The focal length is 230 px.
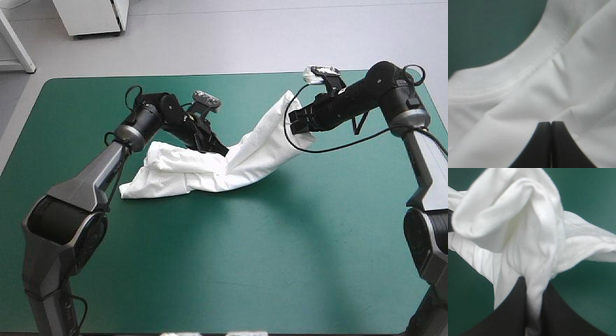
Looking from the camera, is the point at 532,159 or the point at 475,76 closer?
the point at 532,159

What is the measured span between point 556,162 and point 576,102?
123 millimetres

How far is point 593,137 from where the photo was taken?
0.207 metres

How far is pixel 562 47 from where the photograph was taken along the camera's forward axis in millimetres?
206

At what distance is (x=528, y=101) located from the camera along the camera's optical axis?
196 millimetres

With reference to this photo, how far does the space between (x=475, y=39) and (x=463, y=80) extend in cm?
3.5

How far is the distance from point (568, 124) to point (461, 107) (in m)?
0.091

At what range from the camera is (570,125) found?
20.3cm

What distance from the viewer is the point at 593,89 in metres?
0.206

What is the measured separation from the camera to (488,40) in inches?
7.77

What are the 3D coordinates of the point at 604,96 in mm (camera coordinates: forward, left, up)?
(205, -66, -11)

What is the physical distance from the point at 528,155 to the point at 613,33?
0.161 metres

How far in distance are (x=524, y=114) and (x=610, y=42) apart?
0.101m

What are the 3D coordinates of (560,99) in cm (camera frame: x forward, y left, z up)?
(20.1, -2.5, -1.3)

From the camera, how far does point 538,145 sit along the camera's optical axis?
0.092 meters

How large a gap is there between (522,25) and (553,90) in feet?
0.203

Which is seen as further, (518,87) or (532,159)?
(518,87)

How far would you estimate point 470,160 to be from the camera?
0.189 meters

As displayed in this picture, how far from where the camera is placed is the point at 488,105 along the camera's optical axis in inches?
7.67

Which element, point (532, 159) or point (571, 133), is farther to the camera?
point (571, 133)

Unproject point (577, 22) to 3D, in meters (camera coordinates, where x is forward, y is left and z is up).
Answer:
(0.208, -0.042, 0.057)
